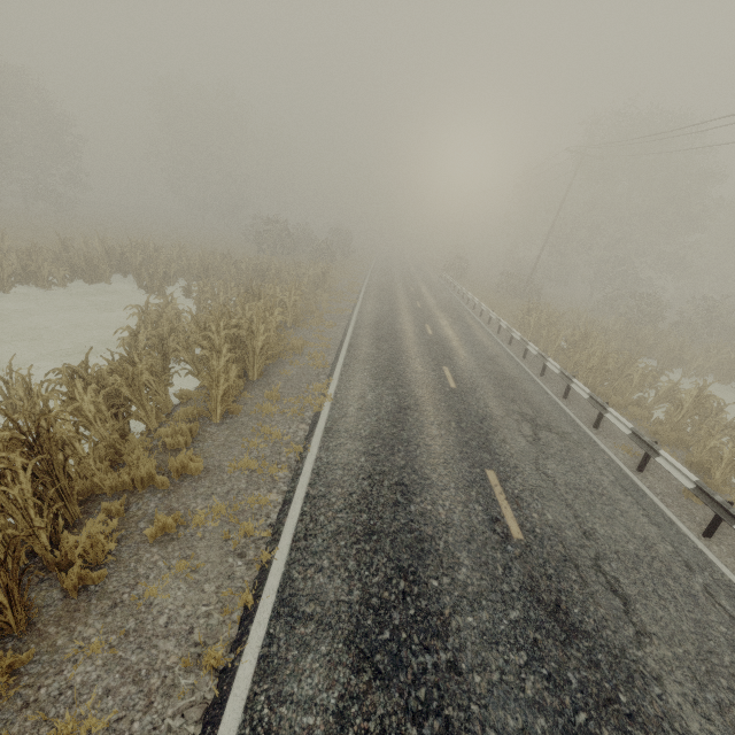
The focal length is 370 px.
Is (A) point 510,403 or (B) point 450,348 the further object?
(B) point 450,348

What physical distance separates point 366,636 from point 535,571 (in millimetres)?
2721

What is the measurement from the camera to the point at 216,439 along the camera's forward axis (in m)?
7.57

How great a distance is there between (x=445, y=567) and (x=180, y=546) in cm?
374

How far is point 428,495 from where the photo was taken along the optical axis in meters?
6.57

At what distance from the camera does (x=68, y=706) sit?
345cm

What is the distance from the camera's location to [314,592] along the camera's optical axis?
465 centimetres

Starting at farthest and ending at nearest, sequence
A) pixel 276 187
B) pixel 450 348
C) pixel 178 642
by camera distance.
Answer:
pixel 276 187, pixel 450 348, pixel 178 642

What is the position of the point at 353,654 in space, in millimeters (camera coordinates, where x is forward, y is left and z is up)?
(4035, 158, -3146)

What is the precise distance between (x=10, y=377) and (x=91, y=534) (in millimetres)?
5067

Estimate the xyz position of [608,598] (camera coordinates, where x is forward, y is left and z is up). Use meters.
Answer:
(5.14, -3.37, -3.24)

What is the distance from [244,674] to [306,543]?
5.63 ft

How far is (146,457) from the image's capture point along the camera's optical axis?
20.4 feet

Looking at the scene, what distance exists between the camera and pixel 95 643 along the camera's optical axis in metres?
3.86

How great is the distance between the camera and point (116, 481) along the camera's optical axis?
230 inches

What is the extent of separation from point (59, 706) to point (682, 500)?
1096cm

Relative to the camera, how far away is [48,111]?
34781 mm

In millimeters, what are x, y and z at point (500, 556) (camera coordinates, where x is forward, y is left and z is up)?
(5527, -1995, -2841)

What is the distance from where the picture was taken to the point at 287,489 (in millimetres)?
6469

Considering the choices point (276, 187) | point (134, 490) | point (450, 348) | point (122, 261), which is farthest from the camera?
point (276, 187)

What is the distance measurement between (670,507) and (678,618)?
3503 mm

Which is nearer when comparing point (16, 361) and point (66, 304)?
point (16, 361)

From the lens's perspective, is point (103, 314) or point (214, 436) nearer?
point (214, 436)
